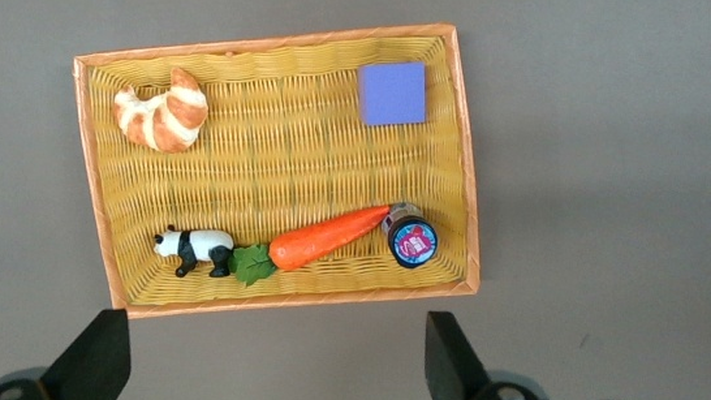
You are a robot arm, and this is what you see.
**Question:** What would you say the width of the basket at pixel column 285, row 158 is? Use inches. Leave out the unit.
**Answer:** 10.9

**Question:** The basket at pixel column 285, row 158, length end to end? Use inches. Leave out the unit.
**Answer:** 15.5

**Question:** how far away is the basket at pixel column 285, row 158 from the camera in this shot
Use inches. Leave out the unit.
**Answer:** 22.8

